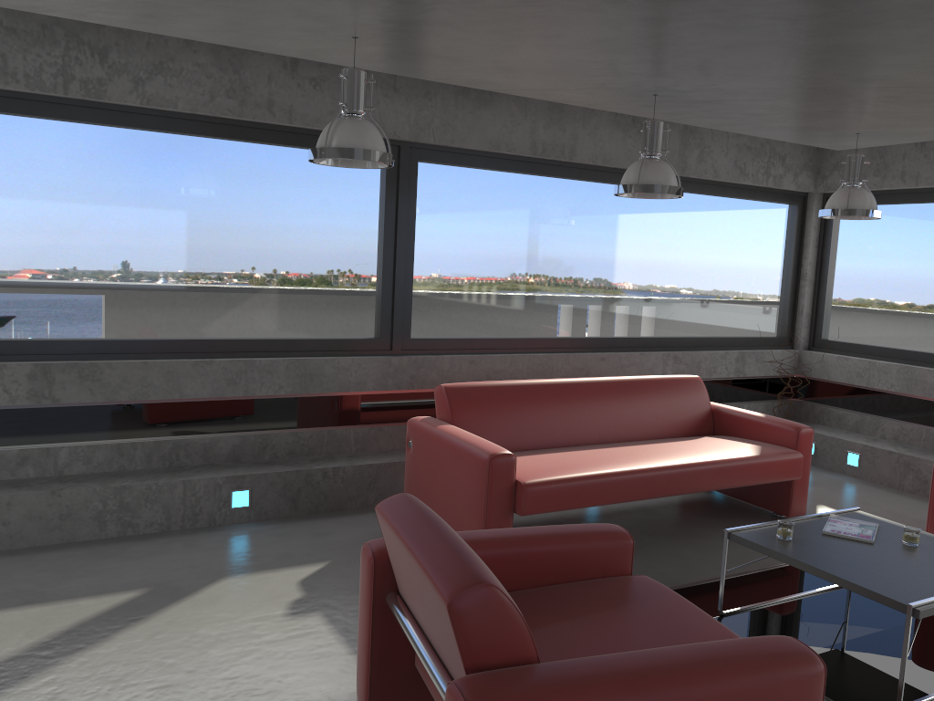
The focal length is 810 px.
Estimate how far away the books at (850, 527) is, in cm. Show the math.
Edges: (826, 523), (876, 533)
Actual size ≈ 25.9 cm
Size in pixels = √((876 - 826)² + (533 - 523)²) = 51 px
Distance from the camera = focal length · actual size / size in pixels = 810 · 25.9 / 51 = 411.4 cm
